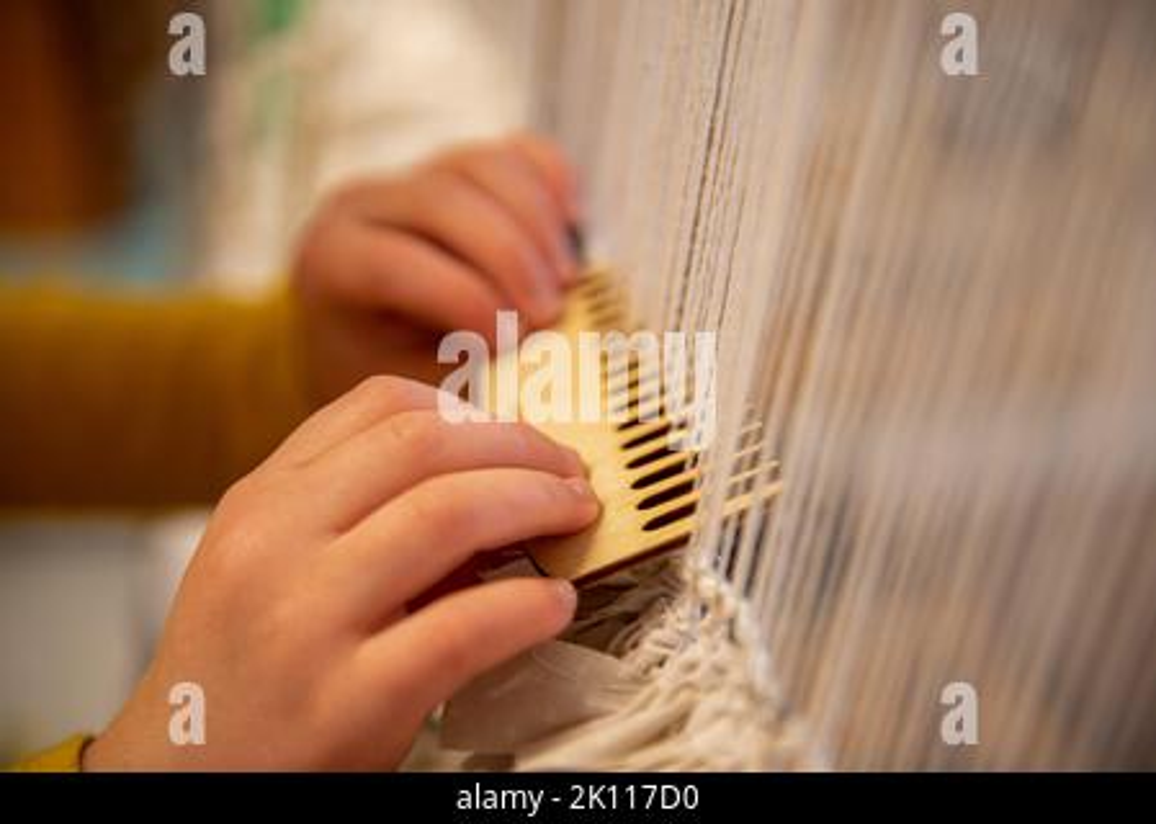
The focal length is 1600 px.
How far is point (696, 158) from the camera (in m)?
0.420
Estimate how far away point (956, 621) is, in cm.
46.9
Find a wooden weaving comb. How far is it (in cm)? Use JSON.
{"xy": [632, 462], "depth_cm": 42.3}
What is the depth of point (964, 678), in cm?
47.5
